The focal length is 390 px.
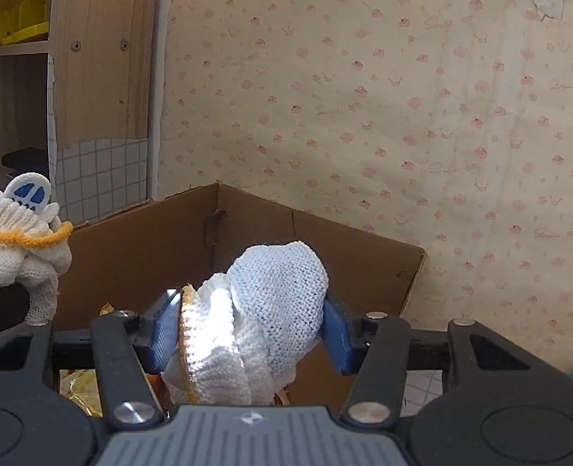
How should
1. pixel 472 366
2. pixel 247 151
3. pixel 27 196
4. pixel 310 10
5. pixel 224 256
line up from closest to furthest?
1. pixel 472 366
2. pixel 27 196
3. pixel 310 10
4. pixel 247 151
5. pixel 224 256

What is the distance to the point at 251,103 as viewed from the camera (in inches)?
14.54

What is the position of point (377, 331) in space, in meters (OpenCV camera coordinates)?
(0.023, 0.024, 0.095)

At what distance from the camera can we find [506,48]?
0.826ft

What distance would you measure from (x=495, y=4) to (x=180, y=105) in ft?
1.074

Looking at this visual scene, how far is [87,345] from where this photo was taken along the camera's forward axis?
0.083m

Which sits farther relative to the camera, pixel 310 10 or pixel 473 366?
pixel 310 10

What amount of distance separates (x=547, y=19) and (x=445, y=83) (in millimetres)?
105

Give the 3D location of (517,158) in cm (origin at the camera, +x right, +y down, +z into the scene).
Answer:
(18.7, -5.5, 27.8)

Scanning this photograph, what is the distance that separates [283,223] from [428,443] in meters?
0.342

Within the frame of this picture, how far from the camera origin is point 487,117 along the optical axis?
0.279 m

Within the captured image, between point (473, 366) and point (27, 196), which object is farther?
point (27, 196)

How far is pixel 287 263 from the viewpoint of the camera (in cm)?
14.0

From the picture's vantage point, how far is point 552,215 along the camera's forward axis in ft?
0.911

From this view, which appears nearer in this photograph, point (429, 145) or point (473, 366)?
point (473, 366)

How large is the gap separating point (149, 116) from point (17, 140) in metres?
0.224

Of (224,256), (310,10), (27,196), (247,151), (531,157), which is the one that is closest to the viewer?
(27,196)

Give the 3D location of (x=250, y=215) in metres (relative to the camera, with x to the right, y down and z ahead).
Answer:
(-0.036, -0.018, 0.407)

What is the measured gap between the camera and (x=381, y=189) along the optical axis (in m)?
0.342

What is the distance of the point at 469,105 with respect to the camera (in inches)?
11.08

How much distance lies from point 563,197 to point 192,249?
0.359 metres

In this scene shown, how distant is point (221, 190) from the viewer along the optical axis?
1.366 ft

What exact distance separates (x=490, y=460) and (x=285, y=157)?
34.5 centimetres
